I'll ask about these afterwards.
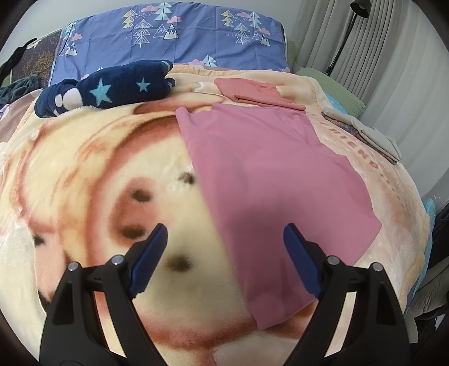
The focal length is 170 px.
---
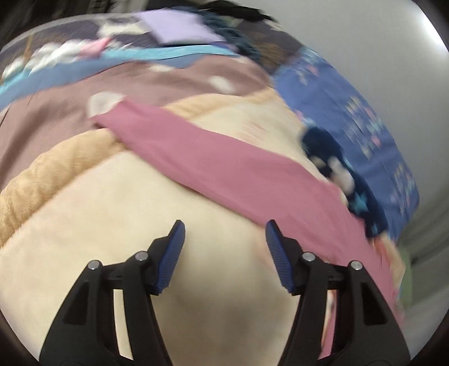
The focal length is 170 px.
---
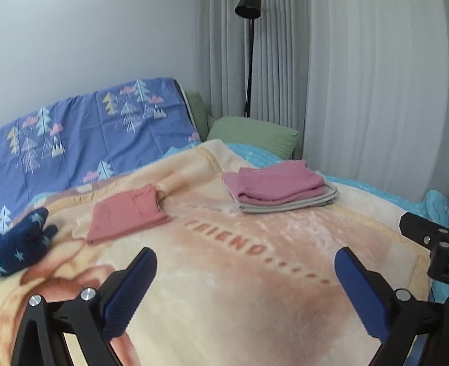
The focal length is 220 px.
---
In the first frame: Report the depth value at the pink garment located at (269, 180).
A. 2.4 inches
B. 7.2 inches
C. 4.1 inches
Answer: B
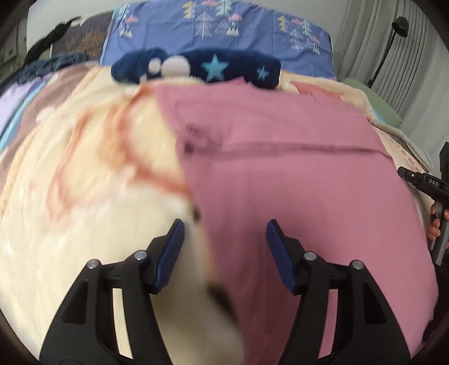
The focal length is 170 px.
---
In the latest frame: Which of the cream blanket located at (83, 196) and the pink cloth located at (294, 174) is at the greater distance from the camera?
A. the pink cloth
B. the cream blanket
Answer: A
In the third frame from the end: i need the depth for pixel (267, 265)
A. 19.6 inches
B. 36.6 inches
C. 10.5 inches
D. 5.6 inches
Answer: D
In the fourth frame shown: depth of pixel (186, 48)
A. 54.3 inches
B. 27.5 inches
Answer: B
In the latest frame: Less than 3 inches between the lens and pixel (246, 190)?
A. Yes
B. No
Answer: B
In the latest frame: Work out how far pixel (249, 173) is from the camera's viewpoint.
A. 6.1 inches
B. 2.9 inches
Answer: A
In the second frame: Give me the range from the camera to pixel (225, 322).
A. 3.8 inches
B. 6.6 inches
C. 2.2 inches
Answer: A
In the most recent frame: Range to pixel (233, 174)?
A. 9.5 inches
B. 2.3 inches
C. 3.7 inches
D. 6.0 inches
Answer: D
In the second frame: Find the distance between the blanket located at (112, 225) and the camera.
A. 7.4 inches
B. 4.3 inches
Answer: B
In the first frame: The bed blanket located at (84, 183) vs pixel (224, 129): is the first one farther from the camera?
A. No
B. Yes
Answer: A
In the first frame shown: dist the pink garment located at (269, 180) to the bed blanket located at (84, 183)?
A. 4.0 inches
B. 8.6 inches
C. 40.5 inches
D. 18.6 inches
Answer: B
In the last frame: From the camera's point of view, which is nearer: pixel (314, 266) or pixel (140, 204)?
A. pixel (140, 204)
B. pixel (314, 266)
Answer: B
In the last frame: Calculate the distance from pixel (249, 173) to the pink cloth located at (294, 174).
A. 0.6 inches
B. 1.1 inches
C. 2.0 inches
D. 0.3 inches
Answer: C
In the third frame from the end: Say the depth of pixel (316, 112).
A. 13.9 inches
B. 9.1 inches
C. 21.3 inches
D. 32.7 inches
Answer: D
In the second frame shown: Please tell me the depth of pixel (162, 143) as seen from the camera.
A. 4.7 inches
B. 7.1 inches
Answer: B
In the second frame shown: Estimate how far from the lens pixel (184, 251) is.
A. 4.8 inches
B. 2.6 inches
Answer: A
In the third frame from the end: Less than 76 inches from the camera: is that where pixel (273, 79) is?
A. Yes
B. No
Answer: A
